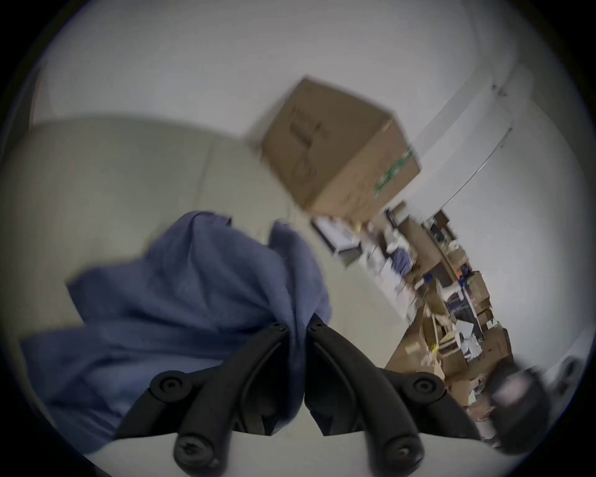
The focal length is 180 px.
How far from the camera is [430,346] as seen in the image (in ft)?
2.634

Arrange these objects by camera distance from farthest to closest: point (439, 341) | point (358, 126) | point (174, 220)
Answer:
point (439, 341) > point (358, 126) > point (174, 220)

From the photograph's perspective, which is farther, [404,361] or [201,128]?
[404,361]

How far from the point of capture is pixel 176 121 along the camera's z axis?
0.559 meters

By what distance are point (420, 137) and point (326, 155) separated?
1813mm

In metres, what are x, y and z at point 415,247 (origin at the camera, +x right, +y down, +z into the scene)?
(0.964, 0.069, 1.248)

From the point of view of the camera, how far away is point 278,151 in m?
0.772

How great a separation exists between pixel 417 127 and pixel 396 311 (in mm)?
1868

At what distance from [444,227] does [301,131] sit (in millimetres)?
2559

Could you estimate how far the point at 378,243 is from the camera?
2.947ft

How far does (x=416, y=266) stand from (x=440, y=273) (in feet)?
3.042

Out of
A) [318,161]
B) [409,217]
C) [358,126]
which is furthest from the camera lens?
[409,217]

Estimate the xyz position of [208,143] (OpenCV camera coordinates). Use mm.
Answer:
(-366, -390, 590)

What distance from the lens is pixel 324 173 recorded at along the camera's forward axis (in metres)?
0.580

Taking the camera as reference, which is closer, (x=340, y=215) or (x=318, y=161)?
(x=318, y=161)

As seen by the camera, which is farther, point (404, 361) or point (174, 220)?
point (404, 361)

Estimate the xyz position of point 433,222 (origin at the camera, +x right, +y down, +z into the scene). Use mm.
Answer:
(2027, -251, 2133)

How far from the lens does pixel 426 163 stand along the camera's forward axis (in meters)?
1.732

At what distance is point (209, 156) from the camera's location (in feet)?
1.748

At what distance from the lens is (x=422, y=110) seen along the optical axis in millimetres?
1123

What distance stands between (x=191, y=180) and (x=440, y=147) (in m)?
2.594

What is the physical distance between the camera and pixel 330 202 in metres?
0.669

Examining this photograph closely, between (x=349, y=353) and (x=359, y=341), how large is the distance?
42.7 cm
